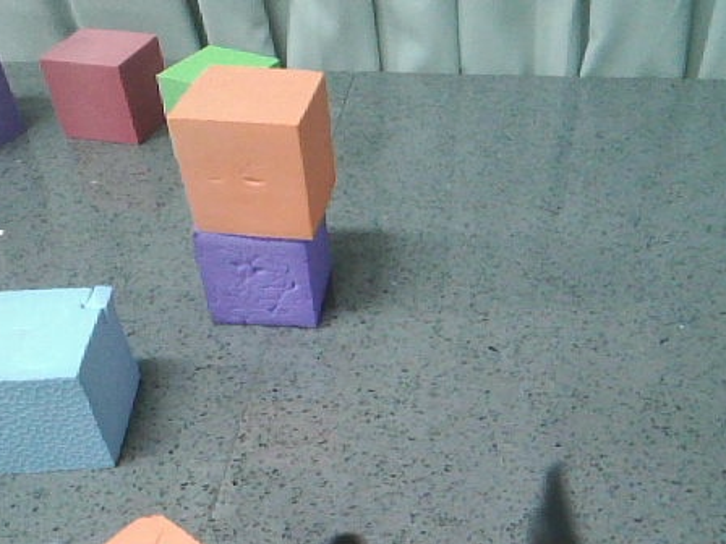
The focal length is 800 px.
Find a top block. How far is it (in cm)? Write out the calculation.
Location: (251, 138)
Opposite edges: (246, 234), (255, 68)
Apparent size = sqrt((255 - 246)^2 + (234 - 68)^2) = 166 px
Physical size ≈ 8.2 cm
Distance from the camera = focal length * physical size / apparent size = 800 * 8.2 / 166 = 39.5 cm
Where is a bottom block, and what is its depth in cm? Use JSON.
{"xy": [269, 282], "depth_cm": 42.3}
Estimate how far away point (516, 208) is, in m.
0.538
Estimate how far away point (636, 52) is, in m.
0.679
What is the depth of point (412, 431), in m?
0.388
